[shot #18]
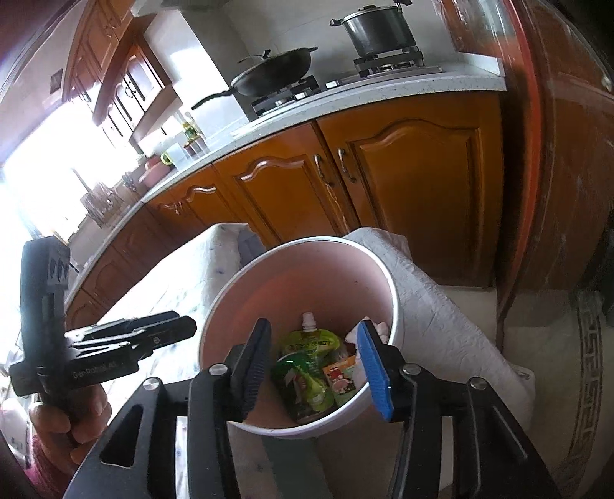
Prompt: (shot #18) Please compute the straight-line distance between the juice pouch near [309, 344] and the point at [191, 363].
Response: Somewhere around 16.4 cm.

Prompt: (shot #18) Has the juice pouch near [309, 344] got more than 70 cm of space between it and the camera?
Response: No

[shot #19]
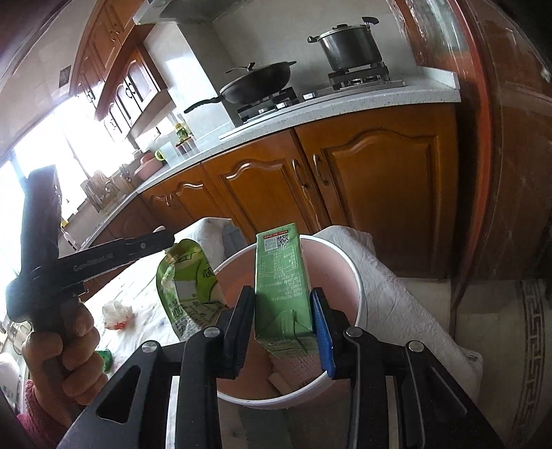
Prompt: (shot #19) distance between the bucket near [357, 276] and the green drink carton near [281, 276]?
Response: approx 9.1 cm

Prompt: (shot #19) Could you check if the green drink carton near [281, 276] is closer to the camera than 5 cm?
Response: No

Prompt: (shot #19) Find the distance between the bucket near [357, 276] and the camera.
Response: The bucket near [357, 276] sits about 18.1 cm away.

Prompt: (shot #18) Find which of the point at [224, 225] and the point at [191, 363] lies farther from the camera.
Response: The point at [224, 225] is the farther one.

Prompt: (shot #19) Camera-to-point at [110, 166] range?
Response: Looks like 154.1 cm.

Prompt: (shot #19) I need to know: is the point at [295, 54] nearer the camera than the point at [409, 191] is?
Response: No

